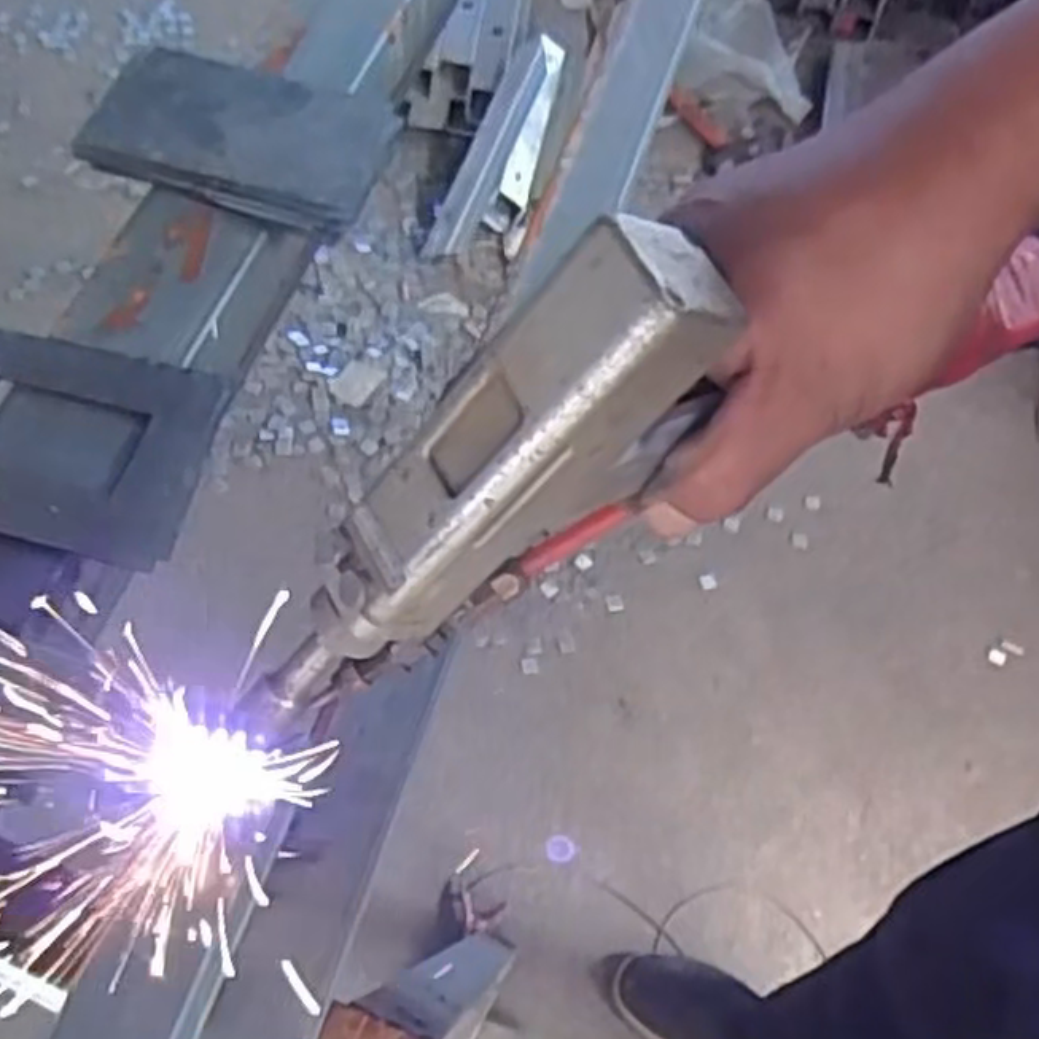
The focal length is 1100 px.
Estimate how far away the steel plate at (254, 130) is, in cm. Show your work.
Endpoints: (98, 103), (377, 177)
Actual size ≈ 17.4 cm
Size in the image = √((377 - 98)² + (177 - 103)²) = 289 px
Distance from the camera = focal length · actual size / size in the image = 1100 · 17.4 / 289 = 66.2 cm
